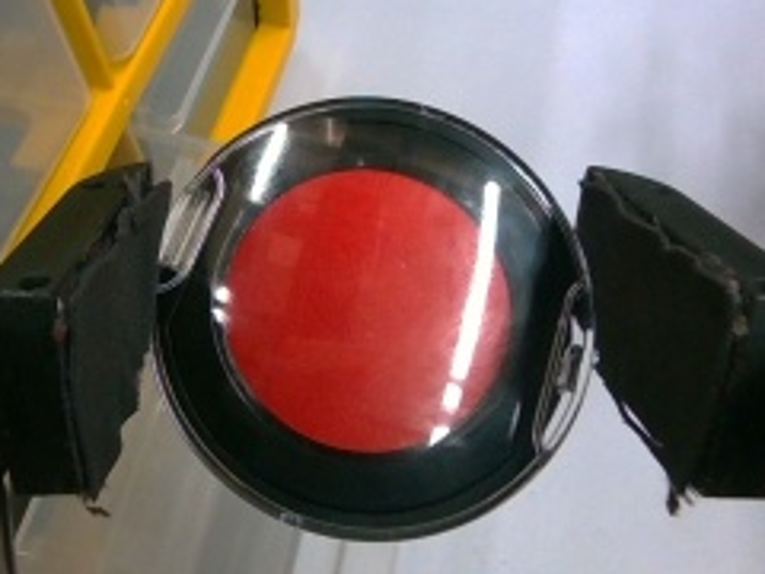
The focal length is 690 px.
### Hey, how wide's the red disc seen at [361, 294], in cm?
3.3 centimetres

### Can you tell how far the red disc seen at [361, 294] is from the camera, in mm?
82 millimetres

